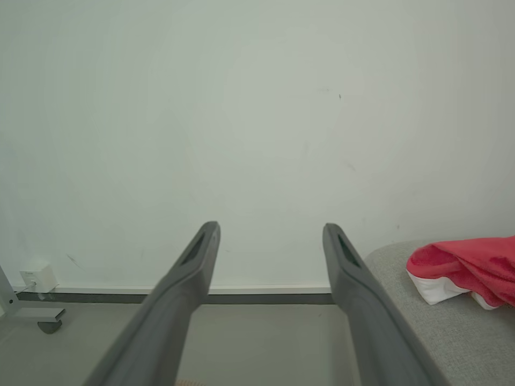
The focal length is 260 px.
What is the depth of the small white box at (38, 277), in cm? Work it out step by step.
True span ≈ 10.5 cm
Edge pixels: (33, 264), (45, 292)
Span in pixels = √((45 − 33)² + (292 − 264)²) = 30 px
Distance = focal length × true span ÷ span in pixels = 260 × 10.5 ÷ 30 = 91.0 cm
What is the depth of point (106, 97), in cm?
65.4
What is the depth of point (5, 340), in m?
0.788
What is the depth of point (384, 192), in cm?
66.4
